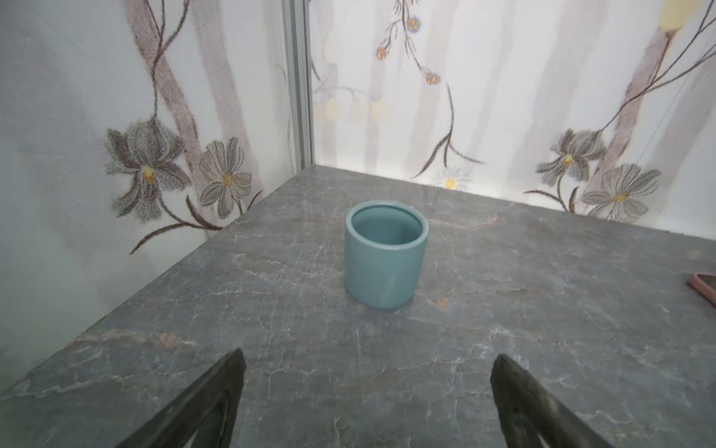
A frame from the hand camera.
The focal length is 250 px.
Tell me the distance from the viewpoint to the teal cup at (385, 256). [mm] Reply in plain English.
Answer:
Around 198 mm.
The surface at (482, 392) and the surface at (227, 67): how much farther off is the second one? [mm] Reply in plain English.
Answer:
About 151 mm further away.
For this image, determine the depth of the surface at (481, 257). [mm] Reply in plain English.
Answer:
The camera is 317 mm from the surface at (481, 257).
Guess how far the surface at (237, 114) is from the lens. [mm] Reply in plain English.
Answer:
That's 370 mm.
